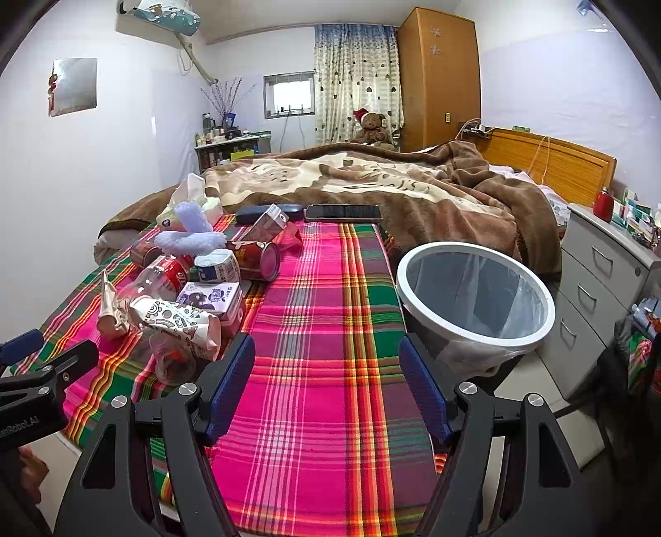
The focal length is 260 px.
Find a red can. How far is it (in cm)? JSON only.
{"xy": [258, 260], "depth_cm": 30.3}
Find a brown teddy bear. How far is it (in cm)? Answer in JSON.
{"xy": [372, 133], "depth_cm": 231.5}
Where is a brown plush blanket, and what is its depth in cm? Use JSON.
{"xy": [444, 193], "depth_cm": 74.0}
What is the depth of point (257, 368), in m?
0.213
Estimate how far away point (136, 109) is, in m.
1.197
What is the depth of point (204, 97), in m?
2.074
